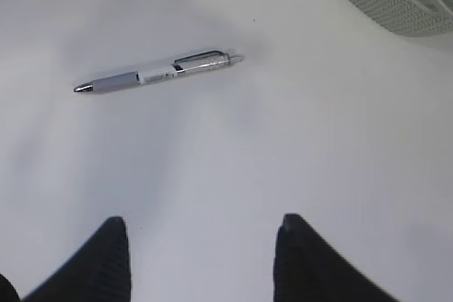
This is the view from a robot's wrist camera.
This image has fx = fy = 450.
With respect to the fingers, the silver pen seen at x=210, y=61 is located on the right.
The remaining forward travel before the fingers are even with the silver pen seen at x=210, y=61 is 29 centimeters.
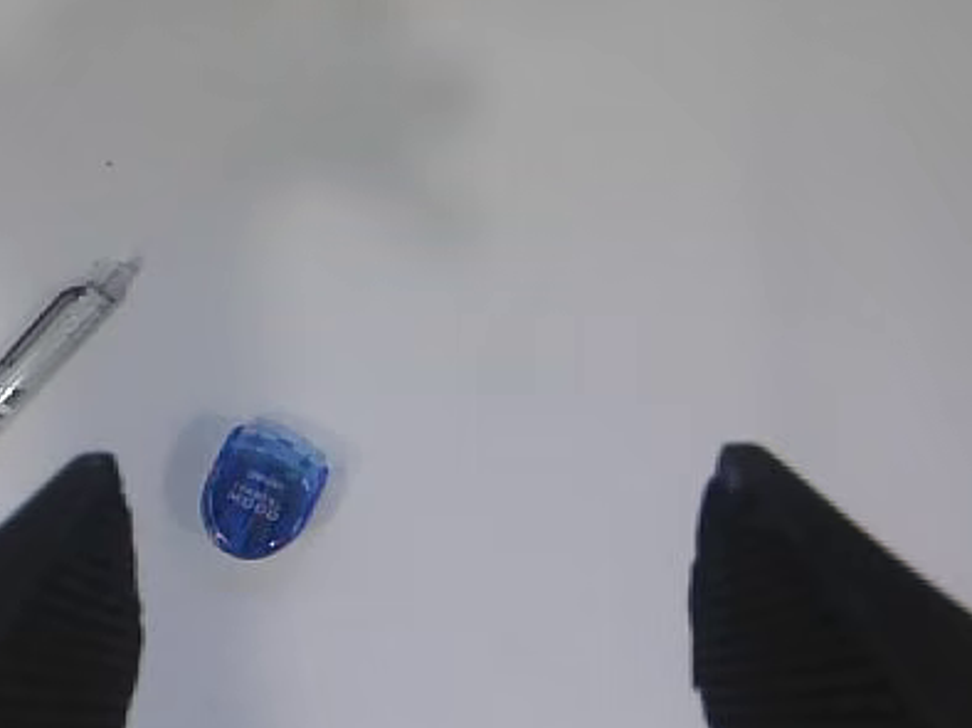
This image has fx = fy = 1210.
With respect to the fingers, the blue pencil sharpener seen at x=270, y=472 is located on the left.
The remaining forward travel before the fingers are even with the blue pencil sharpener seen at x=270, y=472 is 23 centimeters.
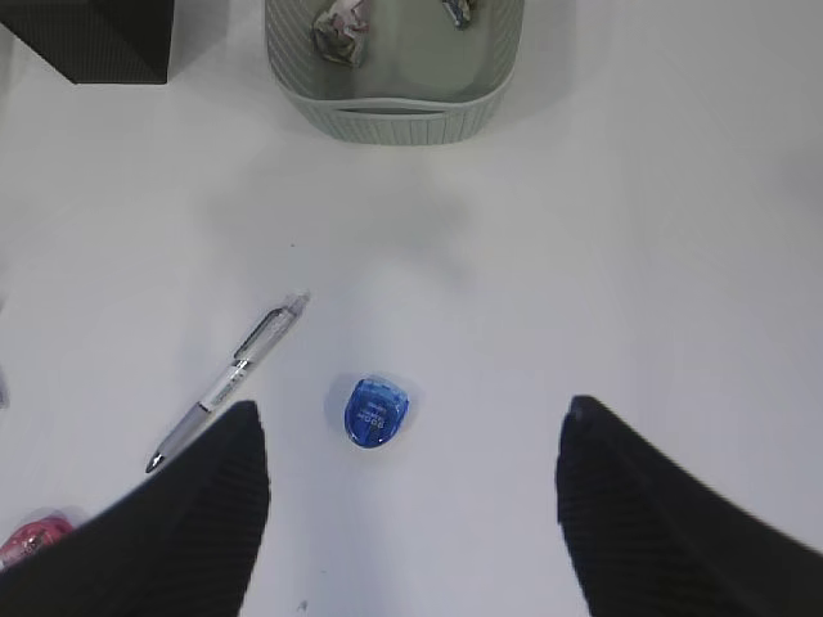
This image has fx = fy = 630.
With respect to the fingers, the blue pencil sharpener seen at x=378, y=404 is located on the left.
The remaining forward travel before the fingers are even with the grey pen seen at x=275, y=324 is 28 centimeters.
